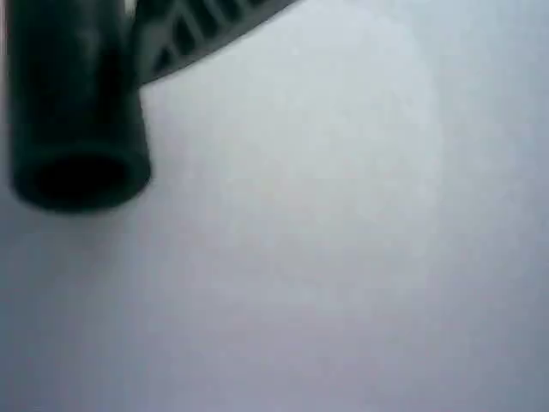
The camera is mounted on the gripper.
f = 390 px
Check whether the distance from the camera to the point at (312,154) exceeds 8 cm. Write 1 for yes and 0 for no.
0
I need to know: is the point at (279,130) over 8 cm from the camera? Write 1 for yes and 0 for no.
0
